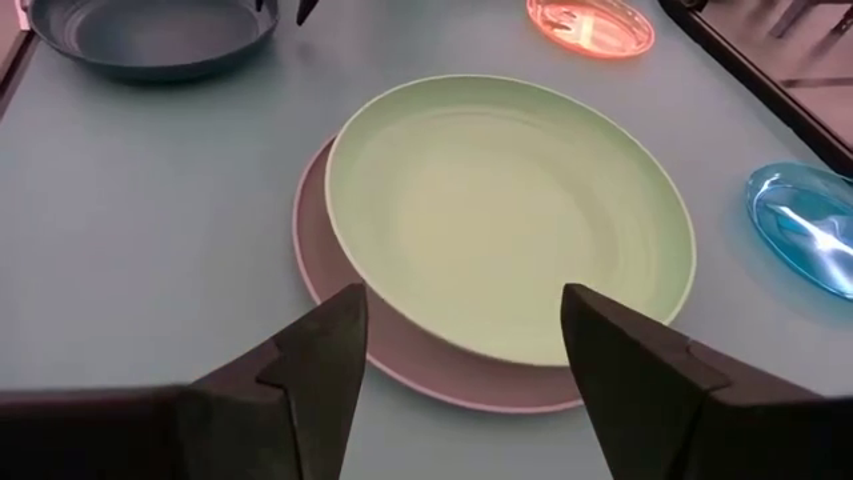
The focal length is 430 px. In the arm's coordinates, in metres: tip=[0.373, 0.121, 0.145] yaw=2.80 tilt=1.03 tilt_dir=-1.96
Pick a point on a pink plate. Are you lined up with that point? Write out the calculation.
Pink plate: at (399, 354)
Going straight down, the gripper lands at: (423, 451)
Gap right in the picture ≈ -0.015 m
Gap up in the picture ≈ 0.047 m
Picture right, in the arm's axes = (cos(yaw), sin(yaw)) = (cos(2.80), sin(2.80)) = (-0.942, 0.335)
Picture up, in the arm's axes = (-sin(yaw), cos(yaw)) = (-0.335, -0.942)
Move = gap right × picture right + gap up × picture up = -0.015 × (-0.942, 0.335) + 0.047 × (-0.335, -0.942) = (-0.002, -0.049) m
Goal = tip + move = (0.373, 0.121) + (-0.002, -0.049) = (0.371, 0.072) m
Length of the move = √((-0.002)² + (-0.049)²) = 0.049 m
Lined up (within 0.02 m)? 0.049 ≥ 0.02, so no
